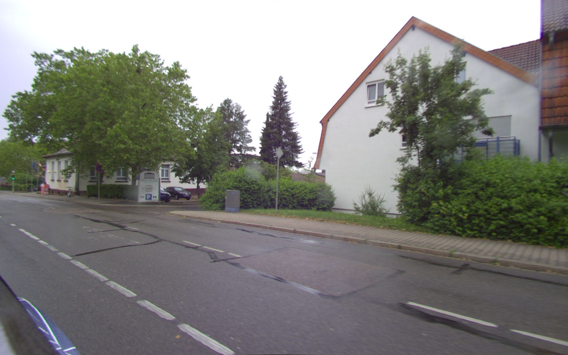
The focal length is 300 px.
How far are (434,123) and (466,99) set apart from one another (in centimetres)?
114

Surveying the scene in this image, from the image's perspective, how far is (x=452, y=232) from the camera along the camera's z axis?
8.40 metres

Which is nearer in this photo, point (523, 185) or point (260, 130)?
point (523, 185)

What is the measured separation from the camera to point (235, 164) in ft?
176

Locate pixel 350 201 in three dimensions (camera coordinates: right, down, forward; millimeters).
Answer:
(4611, 1604, 19149)

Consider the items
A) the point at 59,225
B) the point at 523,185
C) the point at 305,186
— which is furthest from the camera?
the point at 305,186

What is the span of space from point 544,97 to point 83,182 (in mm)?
41272

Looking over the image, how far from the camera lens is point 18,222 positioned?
37.9ft

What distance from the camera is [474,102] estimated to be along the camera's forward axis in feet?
29.0

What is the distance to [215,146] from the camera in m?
27.3

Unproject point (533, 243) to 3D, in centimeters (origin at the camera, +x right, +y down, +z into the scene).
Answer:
(606, 156, 704)

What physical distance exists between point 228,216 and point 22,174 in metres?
67.9

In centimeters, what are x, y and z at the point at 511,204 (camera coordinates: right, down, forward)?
(583, 69, 742)

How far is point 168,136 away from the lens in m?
25.6

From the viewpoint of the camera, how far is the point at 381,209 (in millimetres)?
16857

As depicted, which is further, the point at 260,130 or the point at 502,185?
the point at 260,130

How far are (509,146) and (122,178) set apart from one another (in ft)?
132

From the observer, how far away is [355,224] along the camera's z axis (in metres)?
10.1

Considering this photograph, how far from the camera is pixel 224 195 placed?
53.6 feet

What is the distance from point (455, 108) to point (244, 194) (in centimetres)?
1071

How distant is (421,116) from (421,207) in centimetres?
285

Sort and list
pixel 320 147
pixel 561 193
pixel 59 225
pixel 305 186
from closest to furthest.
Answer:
pixel 561 193
pixel 59 225
pixel 305 186
pixel 320 147

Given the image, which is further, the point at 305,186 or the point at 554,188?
the point at 305,186
